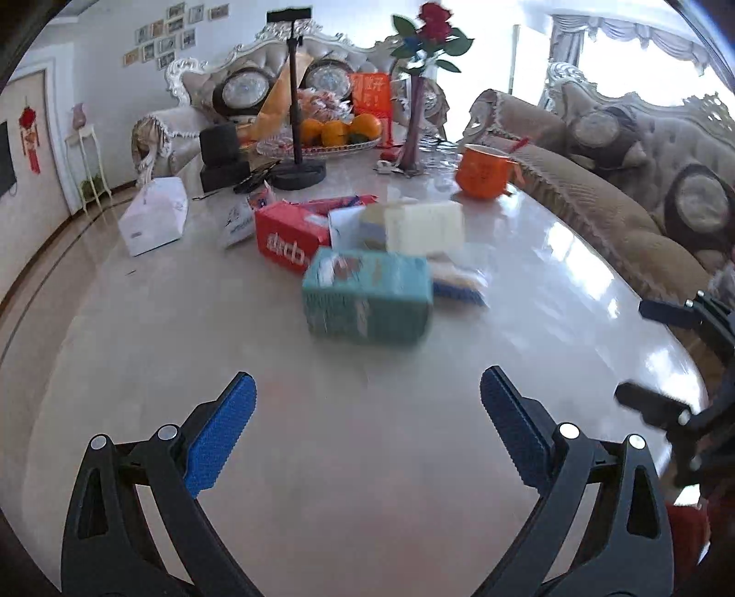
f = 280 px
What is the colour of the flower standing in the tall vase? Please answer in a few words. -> Deep red
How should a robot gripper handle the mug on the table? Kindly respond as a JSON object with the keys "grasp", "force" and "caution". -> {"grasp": "by the handle or around the body", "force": "gentle but firm", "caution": "keep it upright in case it contains liquid"}
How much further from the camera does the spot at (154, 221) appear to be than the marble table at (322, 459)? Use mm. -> 142 mm.
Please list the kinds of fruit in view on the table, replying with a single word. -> Oranges
